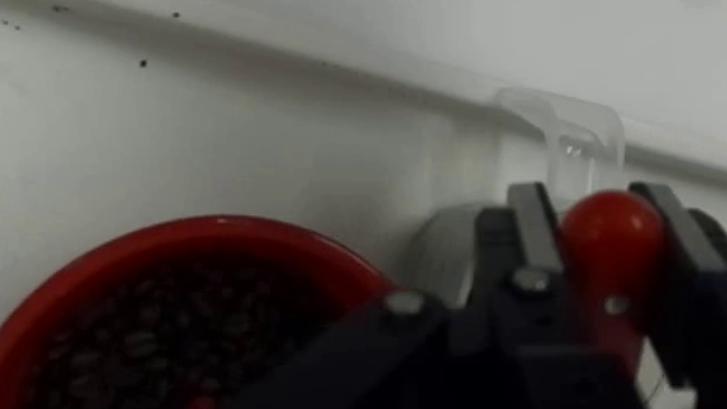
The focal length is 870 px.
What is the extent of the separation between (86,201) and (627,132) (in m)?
0.22

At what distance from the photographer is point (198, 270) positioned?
312 mm

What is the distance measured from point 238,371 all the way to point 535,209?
7.85 inches

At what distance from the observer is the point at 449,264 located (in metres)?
0.32

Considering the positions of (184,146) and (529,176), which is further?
(529,176)

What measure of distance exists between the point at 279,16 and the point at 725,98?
20.7 cm

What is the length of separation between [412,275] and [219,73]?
111 millimetres

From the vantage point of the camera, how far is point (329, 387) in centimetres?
10.6

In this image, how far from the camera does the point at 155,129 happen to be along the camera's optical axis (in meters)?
0.33

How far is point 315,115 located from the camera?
0.34 m

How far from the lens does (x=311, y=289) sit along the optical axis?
0.31m

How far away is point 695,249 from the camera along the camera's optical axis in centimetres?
14.0

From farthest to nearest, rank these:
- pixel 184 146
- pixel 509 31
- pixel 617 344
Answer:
1. pixel 509 31
2. pixel 184 146
3. pixel 617 344

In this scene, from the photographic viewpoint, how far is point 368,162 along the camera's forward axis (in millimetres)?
352

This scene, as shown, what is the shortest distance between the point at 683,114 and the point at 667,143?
0.108ft

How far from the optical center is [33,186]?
325 millimetres

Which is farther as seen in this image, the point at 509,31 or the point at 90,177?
the point at 509,31

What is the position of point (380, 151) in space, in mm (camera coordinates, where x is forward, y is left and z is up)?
(352, -7, 22)

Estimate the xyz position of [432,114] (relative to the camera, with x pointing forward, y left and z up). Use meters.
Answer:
(0.353, -0.028, 0.037)

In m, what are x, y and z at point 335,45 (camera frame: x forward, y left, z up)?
(0.323, 0.010, 0.059)

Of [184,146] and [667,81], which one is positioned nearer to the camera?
[184,146]

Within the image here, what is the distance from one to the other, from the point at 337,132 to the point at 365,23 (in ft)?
0.15

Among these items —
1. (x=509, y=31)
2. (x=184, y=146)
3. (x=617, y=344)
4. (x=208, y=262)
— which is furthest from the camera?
(x=509, y=31)
